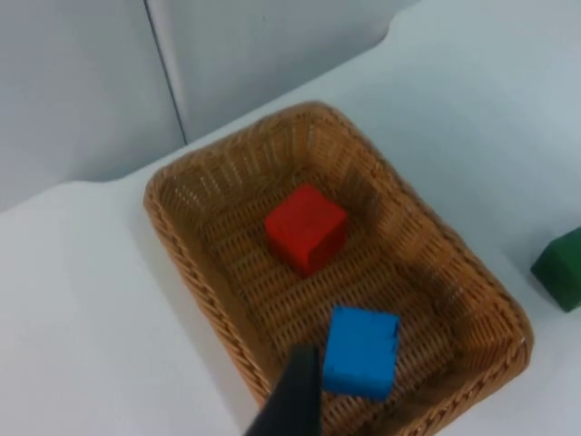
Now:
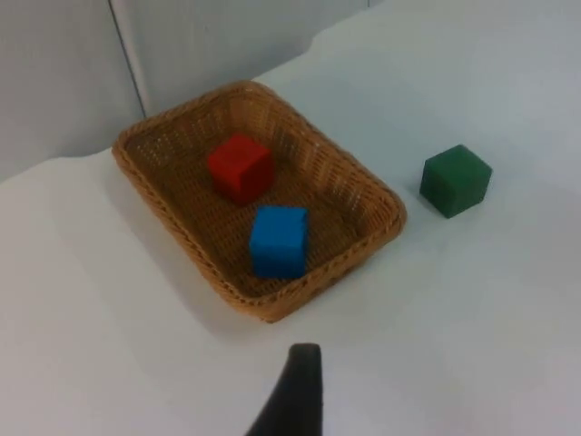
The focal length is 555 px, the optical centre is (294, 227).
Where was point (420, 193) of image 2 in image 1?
[532, 272]
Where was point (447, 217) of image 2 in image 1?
[566, 310]
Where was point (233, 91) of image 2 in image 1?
[298, 116]
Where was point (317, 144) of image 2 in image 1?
[407, 209]
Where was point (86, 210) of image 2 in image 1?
[109, 263]
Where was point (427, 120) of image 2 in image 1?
[537, 158]
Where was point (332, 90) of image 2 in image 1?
[415, 102]
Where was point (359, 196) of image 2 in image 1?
[463, 290]
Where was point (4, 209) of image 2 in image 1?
[7, 254]
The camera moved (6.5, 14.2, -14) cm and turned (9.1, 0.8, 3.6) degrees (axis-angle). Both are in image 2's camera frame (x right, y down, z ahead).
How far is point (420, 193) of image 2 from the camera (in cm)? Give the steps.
Same point in image 1: (532, 272)
Lens distortion: small
Corrected for the turn = (532, 272) rotated by (-9.1, -0.8, -3.6) degrees = (534, 347)
Shift in y = 347 - 193 = 154 px
Pixels from centre = 347 - 227 = 120 px
Depth = (focal length * move down - pixels from centre * move ahead) / shift = (555 * 14.2 - 120 * (-14)) / 154 = (7881 - (-1680)) / 154 = 9561 / 154 = 62.1 cm
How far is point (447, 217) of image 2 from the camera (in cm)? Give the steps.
Same point in image 1: (566, 310)
Lens distortion: small
Corrected for the turn = (566, 310) rotated by (-9.1, -0.8, -3.6) degrees = (573, 384)
Shift in y = 384 - 217 = 167 px
Pixels from centre = 384 - 227 = 157 px
Depth = (focal length * move down - pixels from centre * move ahead) / shift = (555 * 14.2 - 157 * (-14)) / 167 = (7881 - (-2198)) / 167 = 10079 / 167 = 60.4 cm
